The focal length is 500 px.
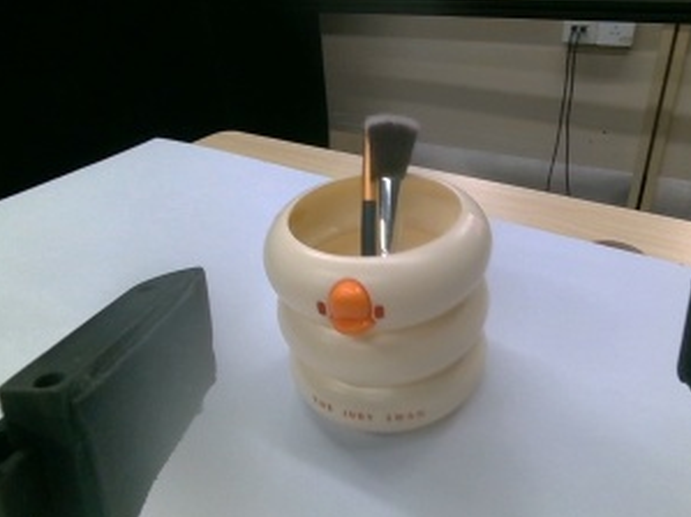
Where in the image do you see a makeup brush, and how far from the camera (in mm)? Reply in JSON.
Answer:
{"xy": [387, 185], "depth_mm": 242}

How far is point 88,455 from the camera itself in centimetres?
6.3

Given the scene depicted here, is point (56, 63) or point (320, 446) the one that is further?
point (56, 63)

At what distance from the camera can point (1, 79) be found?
3.486ft

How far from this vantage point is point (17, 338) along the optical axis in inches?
13.55

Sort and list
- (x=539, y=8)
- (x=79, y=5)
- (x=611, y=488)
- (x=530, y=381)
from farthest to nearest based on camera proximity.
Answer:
(x=79, y=5) → (x=539, y=8) → (x=530, y=381) → (x=611, y=488)

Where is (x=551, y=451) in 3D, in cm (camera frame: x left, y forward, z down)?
(-9.4, 22.1, 8.8)

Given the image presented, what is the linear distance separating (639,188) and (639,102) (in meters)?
0.253

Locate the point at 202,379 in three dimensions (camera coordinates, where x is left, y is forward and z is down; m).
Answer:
(0.024, 0.089, 0.021)

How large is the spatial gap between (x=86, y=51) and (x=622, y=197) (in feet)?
4.704

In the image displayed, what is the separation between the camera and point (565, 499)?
202mm

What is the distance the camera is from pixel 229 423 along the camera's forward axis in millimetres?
262

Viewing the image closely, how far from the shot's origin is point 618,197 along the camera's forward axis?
1423 millimetres

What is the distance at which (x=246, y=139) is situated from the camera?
68.2 centimetres

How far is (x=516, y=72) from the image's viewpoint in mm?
1399

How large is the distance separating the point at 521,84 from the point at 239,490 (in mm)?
1440

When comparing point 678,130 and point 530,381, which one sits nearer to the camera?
point 530,381

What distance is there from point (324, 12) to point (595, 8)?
0.639m
